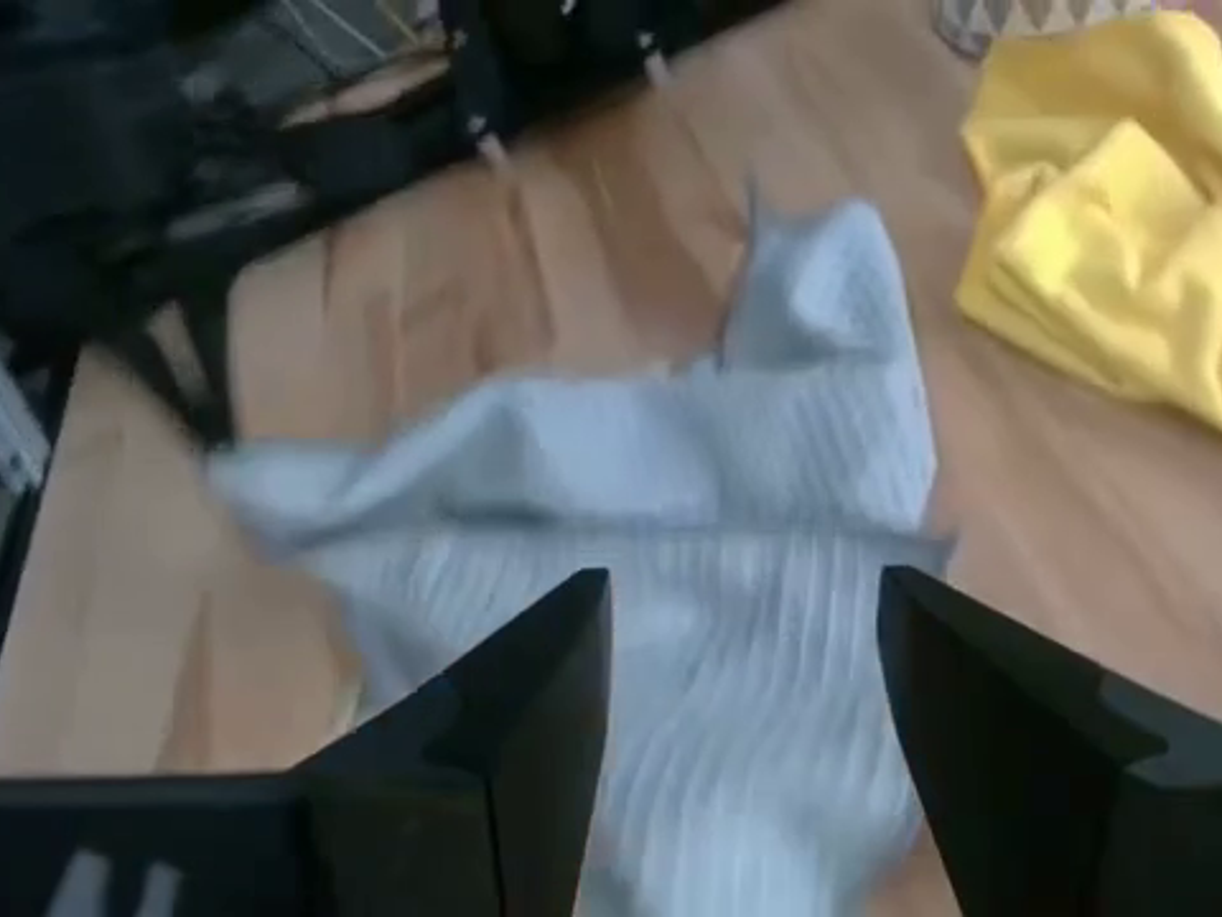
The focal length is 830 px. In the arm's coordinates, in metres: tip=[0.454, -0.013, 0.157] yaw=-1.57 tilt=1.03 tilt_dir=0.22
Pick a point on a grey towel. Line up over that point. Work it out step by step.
Grey towel: at (663, 513)
Spot straight below the gripper: (904, 844)
Gap right in the picture ≈ -0.068 m
Gap up in the picture ≈ 0.115 m
Picture right, in the arm's axes = (cos(yaw), sin(yaw)) = (cos(-1.57), sin(-1.57)) = (0.001, -1.000)
Picture up, in the arm's axes = (-sin(yaw), cos(yaw)) = (1.000, 0.001)
Move = gap right · picture right + gap up · picture up = -0.068 · (0.001, -1.000) + 0.115 · (1.000, 0.001) = (0.115, 0.068) m
Target = tip + move = (0.454, -0.013) + (0.115, 0.068) = (0.569, 0.055) m
Distance to move = √(0.115² + 0.068²) = 0.134 m
Lined up to begin with (within 0.02 m)? 0.134 ≥ 0.02, so no
